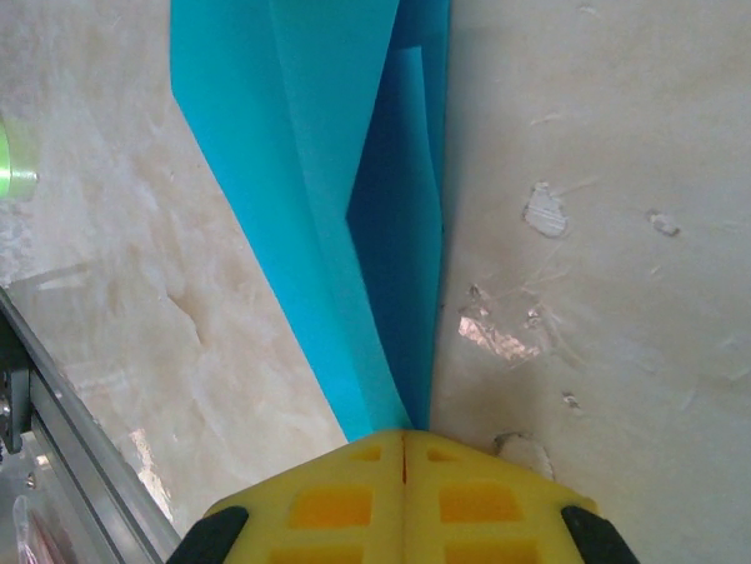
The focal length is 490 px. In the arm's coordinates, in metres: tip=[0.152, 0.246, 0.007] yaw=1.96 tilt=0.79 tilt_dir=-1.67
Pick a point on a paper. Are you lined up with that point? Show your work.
Paper: at (339, 151)
Where the gripper would land, going straight down: (412, 449)
Offset right in the image ~ -0.007 m
Offset up in the image ~ 0.056 m
Image right, in the arm's axes = (cos(yaw), sin(yaw)) = (cos(1.96), sin(1.96)) = (-0.379, 0.925)
Image up, in the arm's axes = (-sin(yaw), cos(yaw)) = (-0.925, -0.379)
Move = offset right * image right + offset up * image up = -0.007 * (-0.379, 0.925) + 0.056 * (-0.925, -0.379) = (-0.049, -0.028) m
New position = tip + move = (0.152, 0.246) + (-0.049, -0.028) = (0.103, 0.218) m
Distance to move = sqrt((-0.049)**2 + (-0.028)**2) = 0.056 m
Lined up (within 0.02 m)? 0.056 >= 0.02, so no
